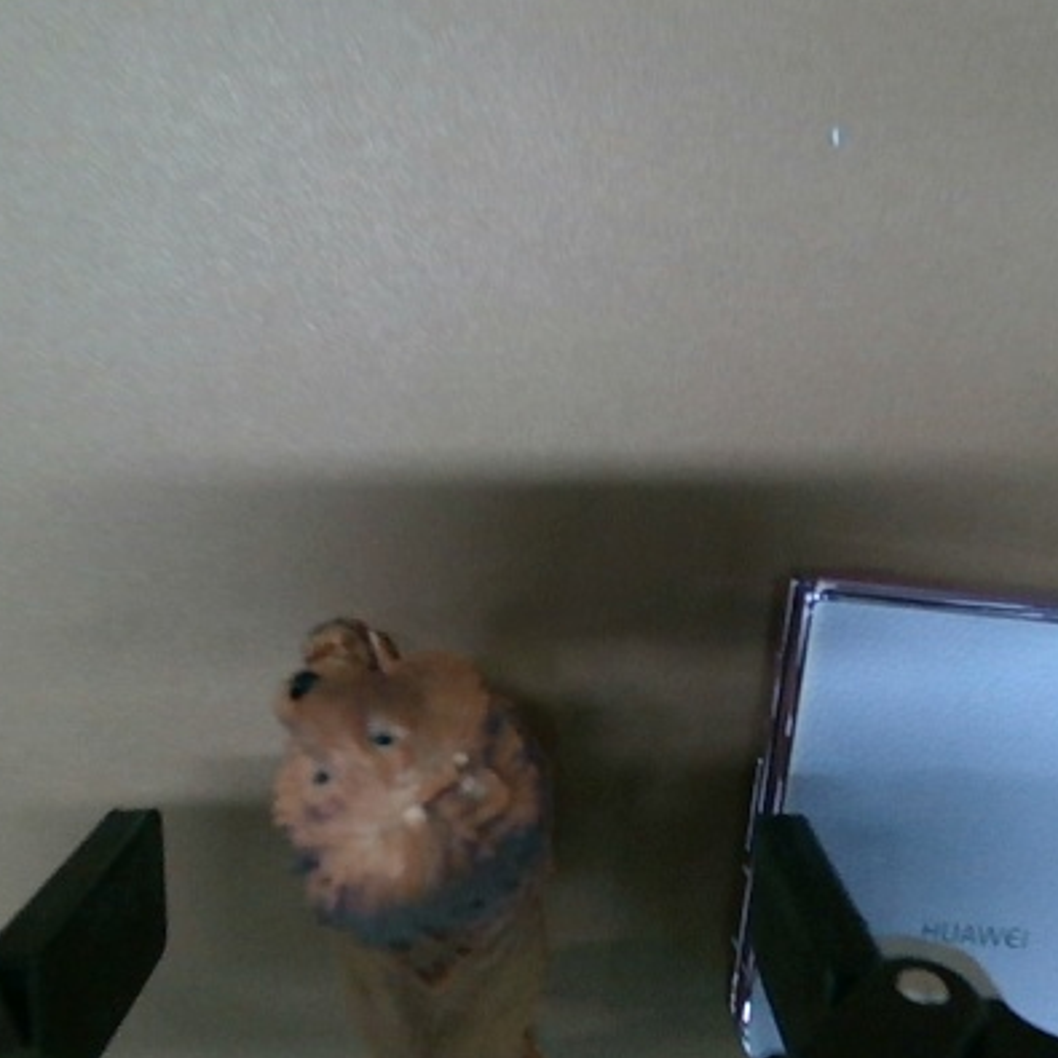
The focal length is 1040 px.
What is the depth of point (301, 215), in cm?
17.8
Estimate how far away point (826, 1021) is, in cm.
10.4
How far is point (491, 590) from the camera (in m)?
0.19
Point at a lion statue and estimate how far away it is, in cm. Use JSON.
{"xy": [411, 826], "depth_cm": 12.7}
